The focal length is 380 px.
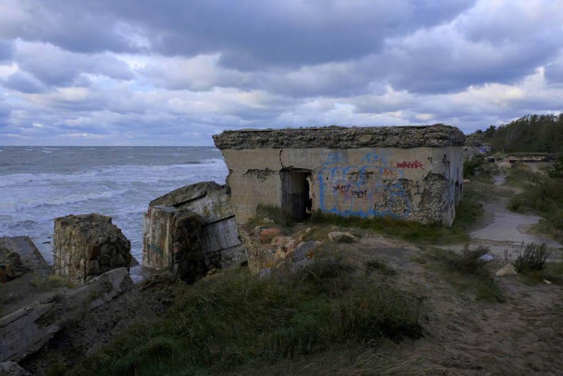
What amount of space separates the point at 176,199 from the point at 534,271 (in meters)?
7.85

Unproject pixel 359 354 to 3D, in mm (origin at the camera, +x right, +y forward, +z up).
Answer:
(690, 3332, -1469)

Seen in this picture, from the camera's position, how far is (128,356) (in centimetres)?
364

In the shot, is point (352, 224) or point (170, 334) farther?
point (352, 224)

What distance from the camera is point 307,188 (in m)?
11.2

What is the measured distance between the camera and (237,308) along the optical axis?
429 cm

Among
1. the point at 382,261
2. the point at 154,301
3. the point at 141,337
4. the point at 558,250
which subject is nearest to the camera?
the point at 141,337

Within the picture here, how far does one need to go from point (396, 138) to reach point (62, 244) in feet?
25.0

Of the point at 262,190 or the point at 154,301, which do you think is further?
the point at 262,190

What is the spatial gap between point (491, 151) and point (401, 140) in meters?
41.6

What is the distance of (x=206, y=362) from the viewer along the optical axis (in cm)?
358

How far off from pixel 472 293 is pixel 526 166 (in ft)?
87.1

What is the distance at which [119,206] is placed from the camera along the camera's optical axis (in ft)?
62.6

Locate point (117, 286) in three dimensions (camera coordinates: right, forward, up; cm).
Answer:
(-204, 470, -123)

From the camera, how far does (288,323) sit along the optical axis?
13.1 feet

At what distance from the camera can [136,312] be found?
4.63 metres

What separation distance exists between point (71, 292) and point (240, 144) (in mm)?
5951

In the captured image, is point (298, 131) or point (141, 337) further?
point (298, 131)

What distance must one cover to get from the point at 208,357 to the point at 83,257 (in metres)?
4.90

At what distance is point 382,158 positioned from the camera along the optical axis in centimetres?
855

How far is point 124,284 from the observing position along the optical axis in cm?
479

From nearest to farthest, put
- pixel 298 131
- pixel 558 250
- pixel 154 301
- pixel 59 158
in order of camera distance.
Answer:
pixel 154 301 → pixel 558 250 → pixel 298 131 → pixel 59 158

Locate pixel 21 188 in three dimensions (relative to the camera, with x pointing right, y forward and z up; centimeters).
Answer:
(-1665, 2408, -4)
